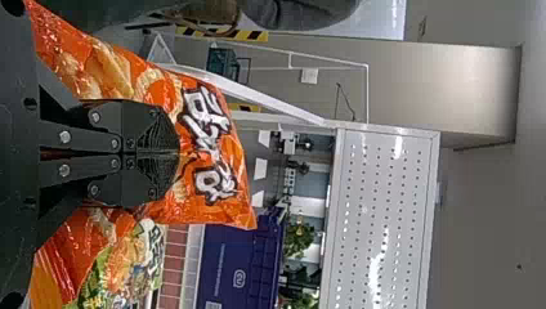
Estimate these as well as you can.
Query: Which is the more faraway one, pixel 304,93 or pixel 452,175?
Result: Pixel 452,175
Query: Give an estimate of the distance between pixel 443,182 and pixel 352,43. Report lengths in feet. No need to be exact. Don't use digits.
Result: Six feet
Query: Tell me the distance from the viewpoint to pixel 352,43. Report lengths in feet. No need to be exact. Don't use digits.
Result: Seven feet
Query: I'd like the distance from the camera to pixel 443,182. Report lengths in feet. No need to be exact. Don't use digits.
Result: Ten feet
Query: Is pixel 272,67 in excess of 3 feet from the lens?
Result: Yes
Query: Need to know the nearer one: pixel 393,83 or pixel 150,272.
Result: Pixel 150,272
